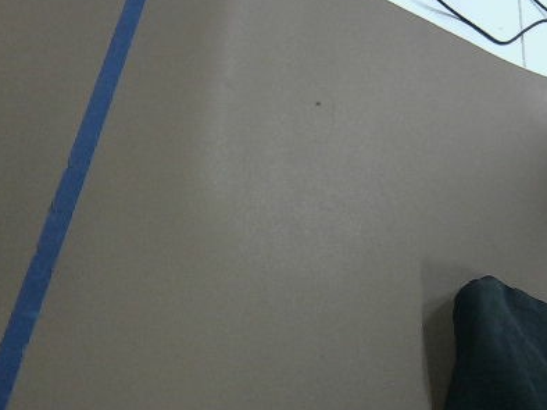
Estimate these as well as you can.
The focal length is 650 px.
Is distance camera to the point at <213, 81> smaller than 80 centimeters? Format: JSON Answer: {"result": true}
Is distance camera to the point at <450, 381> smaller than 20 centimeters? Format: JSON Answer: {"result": false}
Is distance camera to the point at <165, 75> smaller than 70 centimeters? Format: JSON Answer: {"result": true}
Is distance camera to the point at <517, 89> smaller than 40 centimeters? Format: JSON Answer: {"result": false}
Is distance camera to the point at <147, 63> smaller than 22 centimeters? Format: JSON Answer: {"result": false}
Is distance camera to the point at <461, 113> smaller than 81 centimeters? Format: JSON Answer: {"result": true}
